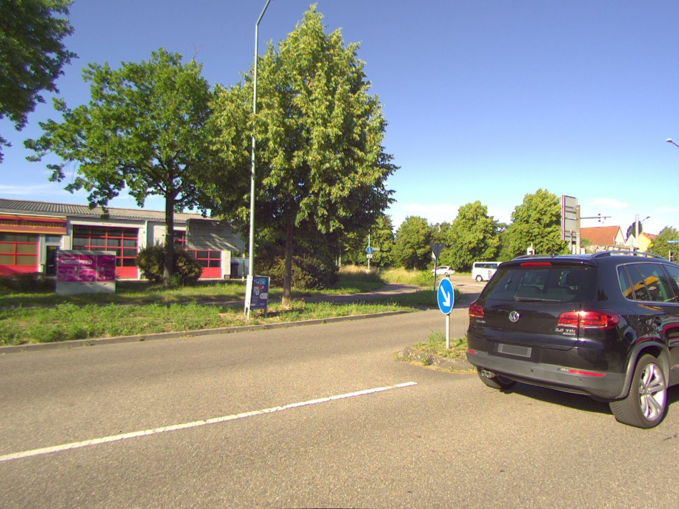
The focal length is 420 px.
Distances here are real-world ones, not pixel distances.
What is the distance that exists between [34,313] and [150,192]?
10.2 m

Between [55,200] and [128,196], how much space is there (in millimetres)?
17153

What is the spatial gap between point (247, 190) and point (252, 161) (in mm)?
1411

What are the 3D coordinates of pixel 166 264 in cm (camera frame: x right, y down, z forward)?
(-798, 46, 1908)

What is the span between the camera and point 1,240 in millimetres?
24720

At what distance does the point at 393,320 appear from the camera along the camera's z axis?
39.9ft

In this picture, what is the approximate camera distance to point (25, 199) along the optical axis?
30.2 meters

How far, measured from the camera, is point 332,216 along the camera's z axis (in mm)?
12991

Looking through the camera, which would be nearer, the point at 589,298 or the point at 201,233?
the point at 589,298

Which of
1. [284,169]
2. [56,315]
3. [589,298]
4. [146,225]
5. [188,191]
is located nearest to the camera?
[589,298]

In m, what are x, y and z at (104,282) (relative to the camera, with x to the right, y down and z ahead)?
(-9.37, 1.09, 16.41)

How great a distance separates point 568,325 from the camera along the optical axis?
13.5 ft

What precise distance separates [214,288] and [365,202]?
8.84m

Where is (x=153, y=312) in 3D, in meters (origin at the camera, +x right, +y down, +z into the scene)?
(-4.82, 1.44, 10.67)

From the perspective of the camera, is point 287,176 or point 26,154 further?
point 26,154

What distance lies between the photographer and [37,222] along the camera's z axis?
25484 mm

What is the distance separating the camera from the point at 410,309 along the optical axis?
50.0ft

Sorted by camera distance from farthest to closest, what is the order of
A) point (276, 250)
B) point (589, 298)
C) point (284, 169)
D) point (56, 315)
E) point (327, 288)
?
point (276, 250), point (327, 288), point (284, 169), point (56, 315), point (589, 298)

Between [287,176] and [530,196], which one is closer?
[287,176]

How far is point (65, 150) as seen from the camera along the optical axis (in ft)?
54.5

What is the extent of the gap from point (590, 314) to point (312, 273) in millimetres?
18518

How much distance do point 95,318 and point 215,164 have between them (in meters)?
4.93

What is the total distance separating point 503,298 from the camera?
450cm
